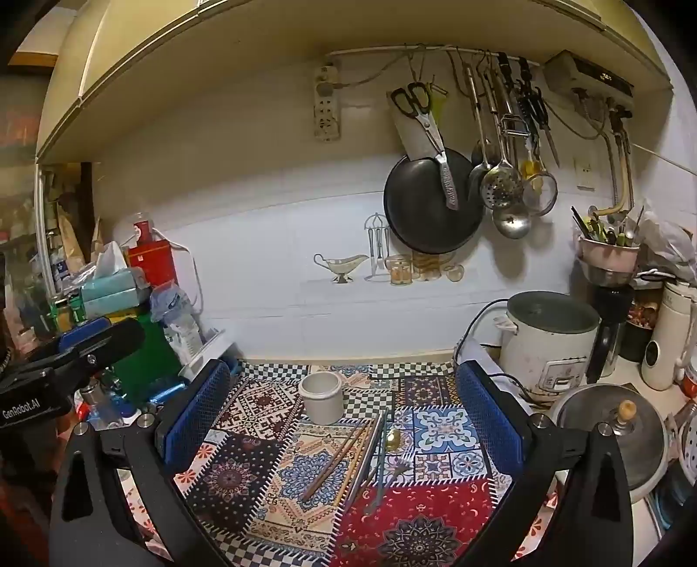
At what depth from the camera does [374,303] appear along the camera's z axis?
674mm

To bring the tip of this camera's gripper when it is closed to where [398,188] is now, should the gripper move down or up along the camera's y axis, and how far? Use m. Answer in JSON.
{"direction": "up", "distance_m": 0.239}

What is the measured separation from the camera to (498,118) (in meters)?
0.41

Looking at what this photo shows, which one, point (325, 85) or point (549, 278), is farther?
point (549, 278)

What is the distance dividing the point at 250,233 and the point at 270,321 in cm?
24.5

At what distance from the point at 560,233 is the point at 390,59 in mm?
630

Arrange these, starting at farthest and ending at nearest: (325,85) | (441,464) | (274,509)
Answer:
(325,85) → (441,464) → (274,509)

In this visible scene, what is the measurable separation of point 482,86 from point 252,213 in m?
0.65

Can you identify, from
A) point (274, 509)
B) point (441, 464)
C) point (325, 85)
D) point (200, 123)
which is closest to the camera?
point (274, 509)

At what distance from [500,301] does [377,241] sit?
0.36 meters

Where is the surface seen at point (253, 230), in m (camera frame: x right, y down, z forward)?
(-0.225, -0.147, 0.656)

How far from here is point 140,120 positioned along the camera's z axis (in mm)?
543

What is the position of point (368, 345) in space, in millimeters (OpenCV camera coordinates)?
(75, 154, 711)

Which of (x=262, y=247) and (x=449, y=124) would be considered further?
(x=262, y=247)

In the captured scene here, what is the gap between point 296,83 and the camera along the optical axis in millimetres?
520

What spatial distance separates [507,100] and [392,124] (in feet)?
0.91

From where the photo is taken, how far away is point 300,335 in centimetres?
72.8

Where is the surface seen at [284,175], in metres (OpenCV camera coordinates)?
(-0.137, -0.272, 0.604)

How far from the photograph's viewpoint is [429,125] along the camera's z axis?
1.461ft

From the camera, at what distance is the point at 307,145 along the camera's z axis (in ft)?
1.88

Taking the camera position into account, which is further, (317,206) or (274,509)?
(317,206)

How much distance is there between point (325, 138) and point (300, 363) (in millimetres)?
595

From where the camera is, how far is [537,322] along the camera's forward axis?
449mm

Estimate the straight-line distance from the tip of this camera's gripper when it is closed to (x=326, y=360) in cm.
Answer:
62.4

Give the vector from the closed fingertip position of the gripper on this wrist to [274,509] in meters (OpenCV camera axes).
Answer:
(-0.111, 0.328, 0.193)

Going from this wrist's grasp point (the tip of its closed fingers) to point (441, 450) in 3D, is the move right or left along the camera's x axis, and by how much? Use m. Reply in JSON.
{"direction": "right", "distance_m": 0.187}

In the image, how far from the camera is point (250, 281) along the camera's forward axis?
69.9 centimetres
